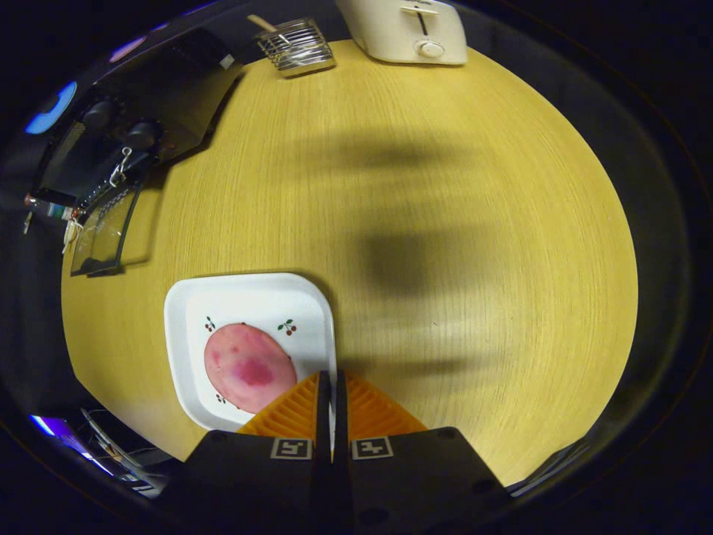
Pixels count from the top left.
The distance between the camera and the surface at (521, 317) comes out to 13.5 centimeters.
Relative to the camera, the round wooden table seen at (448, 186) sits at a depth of 15.1 centimeters.
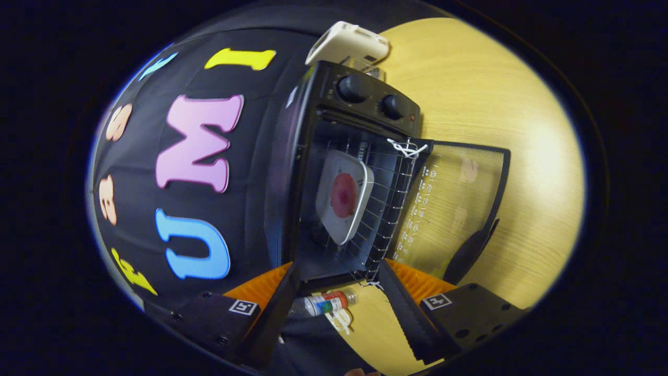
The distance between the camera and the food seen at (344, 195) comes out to 28.7 centimeters.
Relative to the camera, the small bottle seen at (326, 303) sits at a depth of 29.3 centimeters.
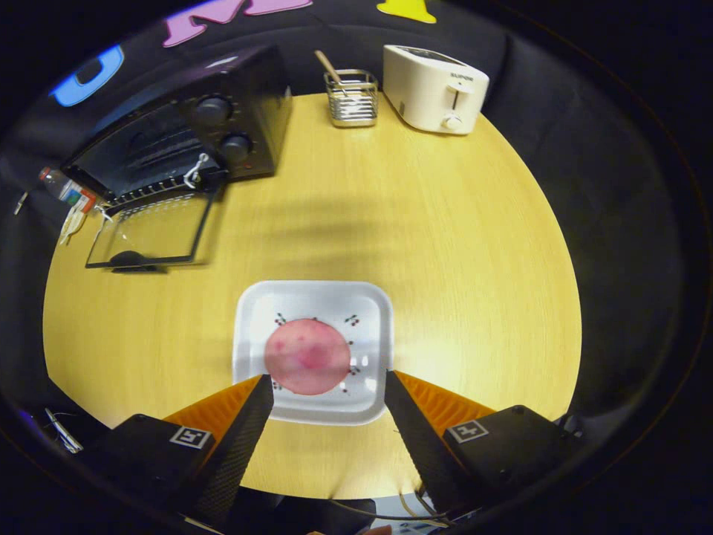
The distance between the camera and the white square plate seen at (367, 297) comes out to 24.0 centimeters.
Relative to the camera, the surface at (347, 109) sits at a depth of 30.2 centimeters.
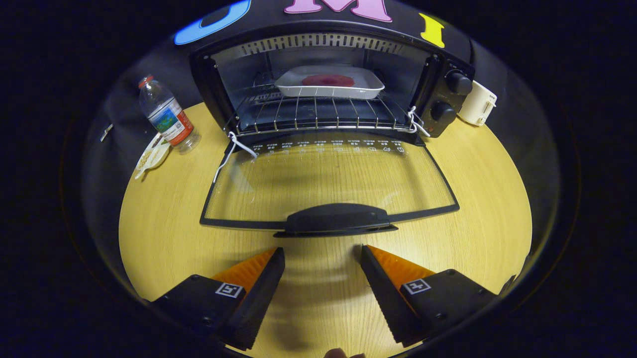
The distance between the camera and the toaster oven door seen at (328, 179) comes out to 19.3 centimeters.
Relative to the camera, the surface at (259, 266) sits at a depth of 10.4 centimeters.
